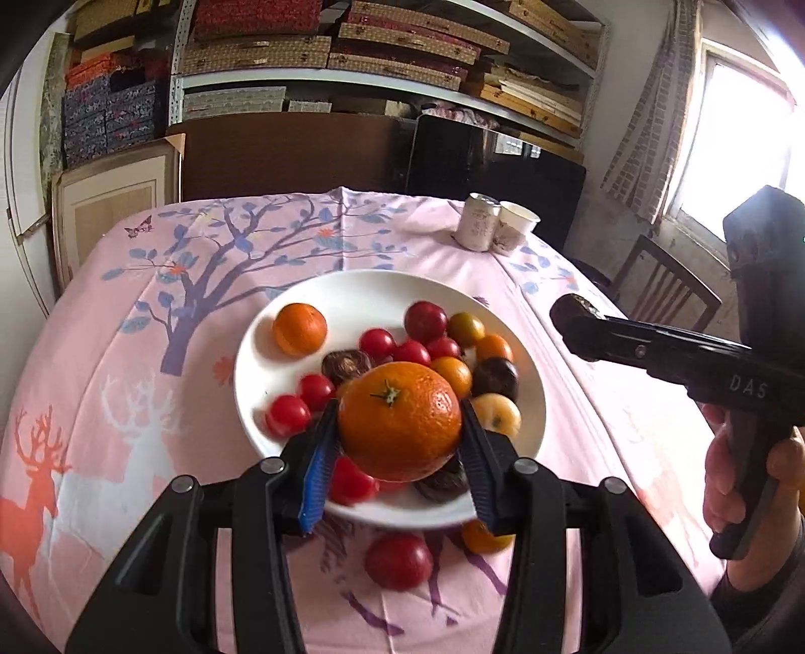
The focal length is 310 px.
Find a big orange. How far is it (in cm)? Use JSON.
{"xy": [399, 422], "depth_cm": 9.5}
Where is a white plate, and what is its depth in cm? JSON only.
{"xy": [261, 352], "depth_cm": 23.3}
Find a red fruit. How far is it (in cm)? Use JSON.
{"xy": [399, 562], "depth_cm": 13.3}
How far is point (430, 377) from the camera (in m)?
0.11
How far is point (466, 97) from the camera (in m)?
1.00
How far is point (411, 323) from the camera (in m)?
0.28
